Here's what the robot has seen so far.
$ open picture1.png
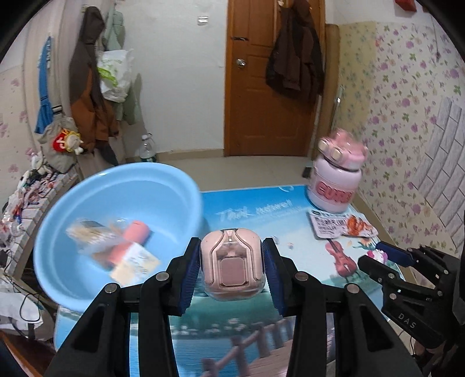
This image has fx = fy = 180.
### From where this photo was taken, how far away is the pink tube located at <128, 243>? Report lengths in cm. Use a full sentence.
From where the picture was taken, the pink tube located at <128, 243> is about 21.9 cm away.

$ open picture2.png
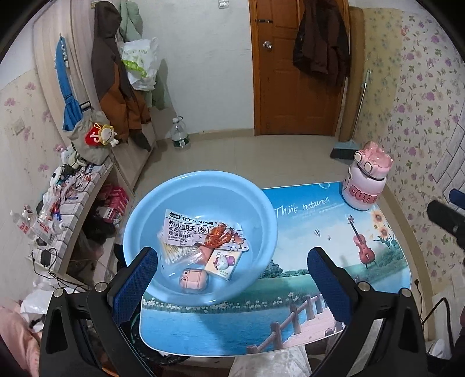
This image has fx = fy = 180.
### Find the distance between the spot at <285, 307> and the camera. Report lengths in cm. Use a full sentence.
The photo places the spot at <285, 307> at a depth of 24.6 cm.

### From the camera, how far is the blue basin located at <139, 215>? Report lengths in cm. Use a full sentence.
In camera coordinates, the blue basin located at <139, 215> has a depth of 30.0 cm.

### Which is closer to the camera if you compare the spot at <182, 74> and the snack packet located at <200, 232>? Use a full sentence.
Between the spot at <182, 74> and the snack packet located at <200, 232>, the one more in the foreground is the snack packet located at <200, 232>.

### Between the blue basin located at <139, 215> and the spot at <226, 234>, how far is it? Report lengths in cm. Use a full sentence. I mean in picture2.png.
The segment joining the spot at <226, 234> and the blue basin located at <139, 215> has a length of 16.5 cm.

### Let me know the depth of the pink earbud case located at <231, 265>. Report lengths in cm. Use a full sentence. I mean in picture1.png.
The distance from the camera to the pink earbud case located at <231, 265> comes out to 10.4 cm.

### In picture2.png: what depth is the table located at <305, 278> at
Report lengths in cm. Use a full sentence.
The estimated depth of the table located at <305, 278> from the camera is 27.7 cm.

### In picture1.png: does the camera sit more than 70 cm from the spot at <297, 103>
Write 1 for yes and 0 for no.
1

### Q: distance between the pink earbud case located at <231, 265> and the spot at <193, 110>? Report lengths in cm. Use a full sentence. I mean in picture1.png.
The 3D distance between the pink earbud case located at <231, 265> and the spot at <193, 110> comes to 154.3 cm.

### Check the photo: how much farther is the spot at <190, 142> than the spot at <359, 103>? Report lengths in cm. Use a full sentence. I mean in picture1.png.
The depth of the spot at <190, 142> exceeds that of the spot at <359, 103> by 59.9 cm.

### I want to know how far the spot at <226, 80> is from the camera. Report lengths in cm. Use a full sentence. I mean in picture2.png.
Seen from the camera, the spot at <226, 80> lies at a depth of 128.0 cm.

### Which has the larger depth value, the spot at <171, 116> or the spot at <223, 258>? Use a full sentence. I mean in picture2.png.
Comparing the spot at <223, 258> and the spot at <171, 116>, the more distant object is the spot at <171, 116>.

